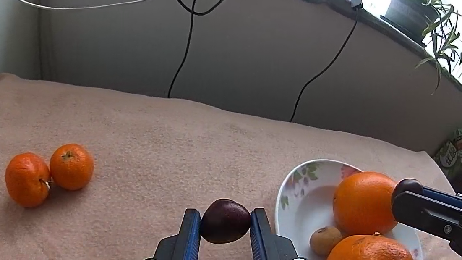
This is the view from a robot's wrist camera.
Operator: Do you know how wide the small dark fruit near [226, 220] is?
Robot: About 21 millimetres across.
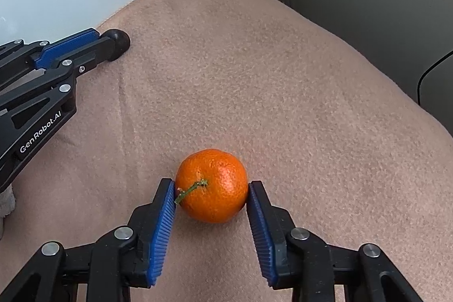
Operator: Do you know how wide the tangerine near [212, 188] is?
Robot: About 32 millimetres across.
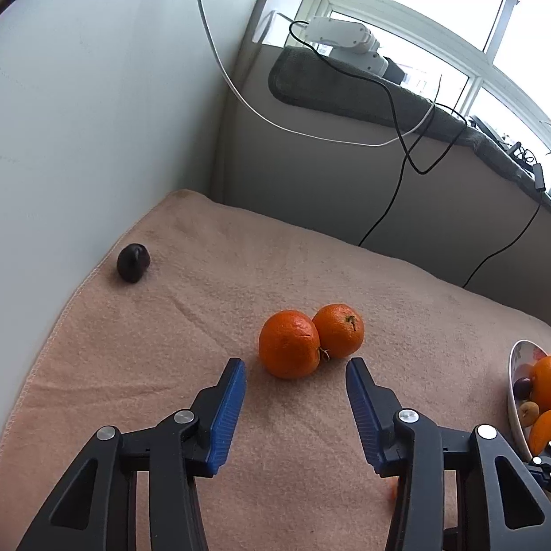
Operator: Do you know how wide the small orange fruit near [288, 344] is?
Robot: About 34 millimetres across.
